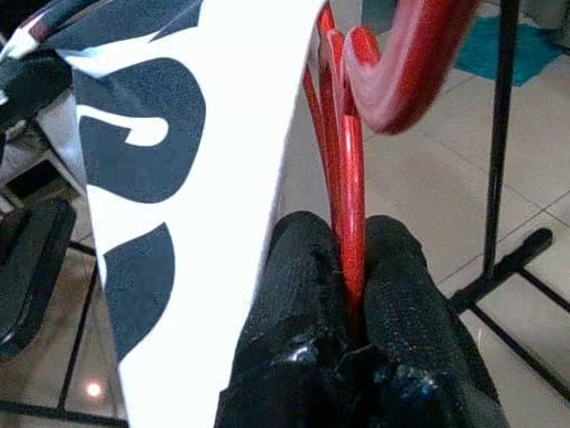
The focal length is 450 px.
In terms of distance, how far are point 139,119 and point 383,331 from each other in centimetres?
14.8

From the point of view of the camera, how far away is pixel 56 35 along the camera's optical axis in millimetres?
224

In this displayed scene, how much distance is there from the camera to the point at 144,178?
0.16 m

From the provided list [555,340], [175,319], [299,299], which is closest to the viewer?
[299,299]

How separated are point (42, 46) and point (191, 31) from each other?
102 mm

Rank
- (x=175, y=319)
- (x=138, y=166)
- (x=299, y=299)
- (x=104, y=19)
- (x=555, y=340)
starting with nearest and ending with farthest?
(x=299, y=299) → (x=175, y=319) → (x=138, y=166) → (x=104, y=19) → (x=555, y=340)

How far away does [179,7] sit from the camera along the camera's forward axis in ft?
0.62

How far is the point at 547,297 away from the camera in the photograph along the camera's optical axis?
85.8cm

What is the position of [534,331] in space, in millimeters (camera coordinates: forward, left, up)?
(825, -478, -226)

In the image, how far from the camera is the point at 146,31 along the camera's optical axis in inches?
7.73

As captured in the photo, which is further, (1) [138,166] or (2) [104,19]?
(2) [104,19]

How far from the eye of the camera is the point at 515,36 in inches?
22.96

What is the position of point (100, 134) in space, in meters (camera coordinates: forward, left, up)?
(0.193, 0.079, 0.034)

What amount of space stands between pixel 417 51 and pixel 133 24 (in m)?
0.19

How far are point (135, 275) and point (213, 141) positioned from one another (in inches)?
1.86

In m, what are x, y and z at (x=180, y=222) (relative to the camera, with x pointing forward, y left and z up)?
(0.134, 0.031, -0.002)

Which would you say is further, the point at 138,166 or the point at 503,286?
the point at 503,286

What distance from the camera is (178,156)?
15.0 centimetres

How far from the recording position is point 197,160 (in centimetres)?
14.0

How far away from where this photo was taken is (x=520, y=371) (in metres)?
0.79

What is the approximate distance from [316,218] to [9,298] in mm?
926

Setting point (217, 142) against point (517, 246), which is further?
point (517, 246)

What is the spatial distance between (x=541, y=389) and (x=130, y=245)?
2.797 ft
